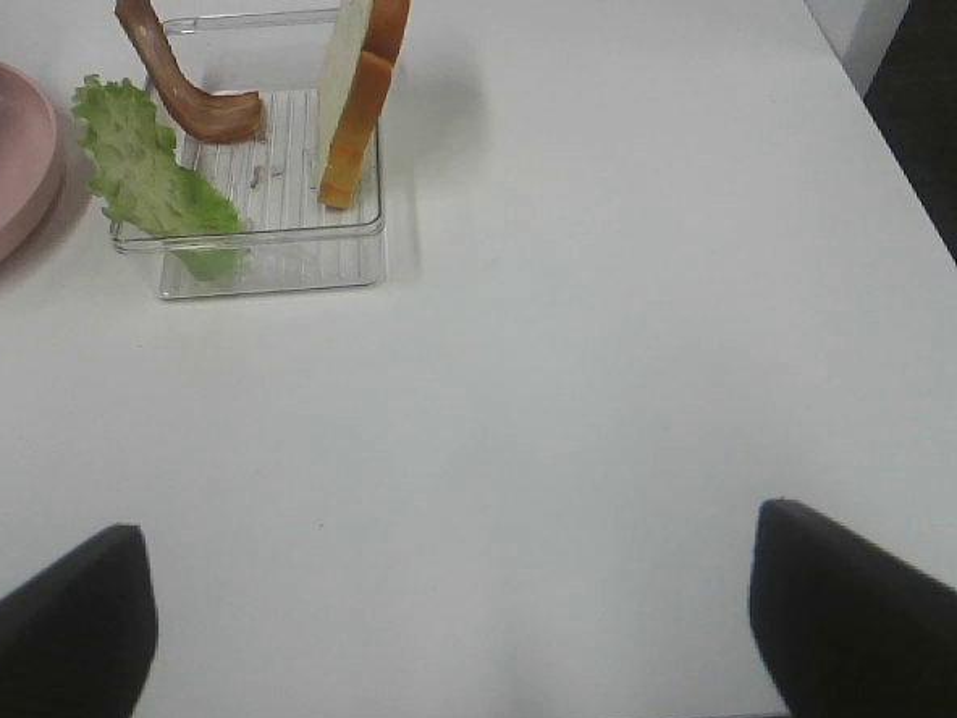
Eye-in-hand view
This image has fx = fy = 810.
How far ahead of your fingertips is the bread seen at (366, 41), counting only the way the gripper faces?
about 30.4 cm
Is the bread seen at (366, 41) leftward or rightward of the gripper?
left
